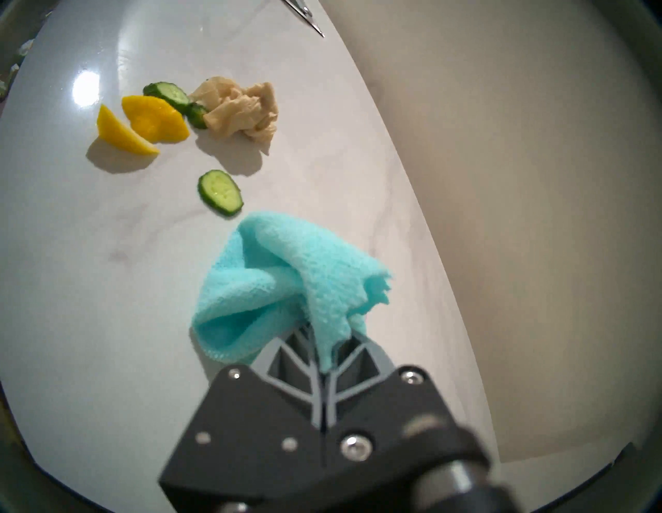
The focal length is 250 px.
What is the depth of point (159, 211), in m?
0.12
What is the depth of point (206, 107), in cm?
15.8
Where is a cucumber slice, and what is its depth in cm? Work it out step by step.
Pixel: (220, 193)
Endpoints: (205, 172), (235, 214)
Size in the image = √((235 - 205)² + (214 - 172)²) = 52 px
Real size ≈ 3.1 cm
Distance = focal length · real size / size in the image = 250 · 3.1 / 52 = 14.9 cm
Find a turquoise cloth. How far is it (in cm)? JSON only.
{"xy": [286, 278], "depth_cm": 10.6}
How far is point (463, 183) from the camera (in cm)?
83.6
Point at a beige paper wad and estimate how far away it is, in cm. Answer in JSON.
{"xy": [243, 111], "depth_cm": 16.1}
